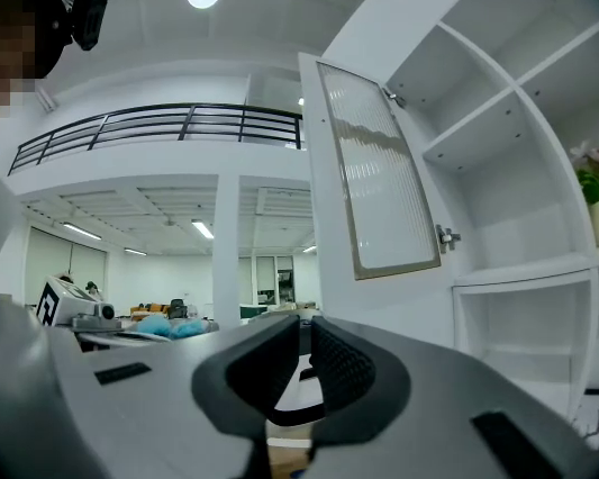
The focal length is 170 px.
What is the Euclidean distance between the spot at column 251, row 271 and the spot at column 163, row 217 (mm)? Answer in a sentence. As the crow flies, the spot at column 251, row 271 to the spot at column 163, row 217 is 2884mm.
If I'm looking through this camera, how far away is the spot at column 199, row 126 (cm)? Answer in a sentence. Seen from the camera, the spot at column 199, row 126 lies at a depth of 185.1cm.
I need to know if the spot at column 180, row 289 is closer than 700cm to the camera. Yes.
